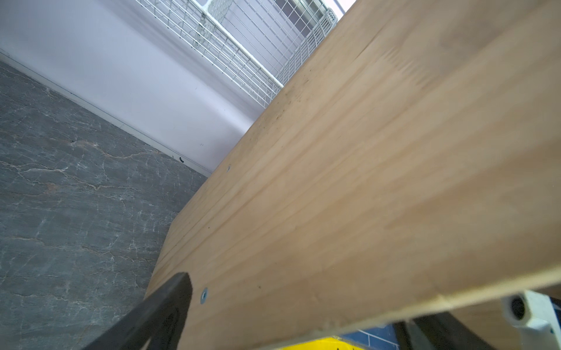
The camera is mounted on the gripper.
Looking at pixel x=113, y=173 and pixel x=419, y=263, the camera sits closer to pixel x=419, y=263.
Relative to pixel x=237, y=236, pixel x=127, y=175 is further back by 8.1 in.
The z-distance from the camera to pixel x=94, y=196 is 12.0 in.
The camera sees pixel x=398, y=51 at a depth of 3.9 in.
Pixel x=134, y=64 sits 14.0 in from the camera.
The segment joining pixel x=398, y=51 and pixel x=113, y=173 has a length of 17.0 in.
